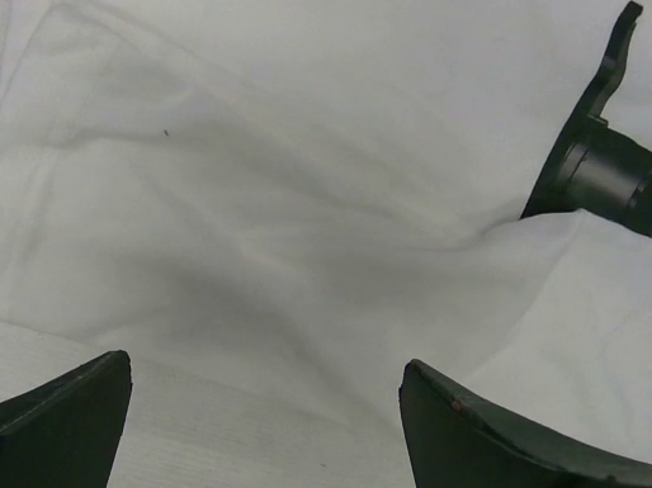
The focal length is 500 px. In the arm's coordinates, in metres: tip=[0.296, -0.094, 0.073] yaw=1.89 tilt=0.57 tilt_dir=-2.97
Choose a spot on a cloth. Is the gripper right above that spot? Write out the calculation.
Cloth: pixel (255, 197)
Where the gripper would land: (256, 305)
Gap right in the picture ≈ 0.000 m
Gap up in the picture ≈ 0.043 m
Picture right, in the arm's axes = (cos(yaw), sin(yaw)) = (cos(1.89), sin(1.89)) = (-0.314, 0.949)
Picture up, in the arm's axes = (-sin(yaw), cos(yaw)) = (-0.949, -0.314)
Move = gap right · picture right + gap up · picture up = 0.000 · (-0.314, 0.949) + 0.043 · (-0.949, -0.314) = (-0.041, -0.014) m
New position = tip + move = (0.296, -0.094) + (-0.041, -0.014) = (0.255, -0.108) m
Distance to move = √((-0.041)² + (-0.014)²) = 0.043 m
Lined up (within 0.02 m)? 0.043 ≥ 0.02, so no
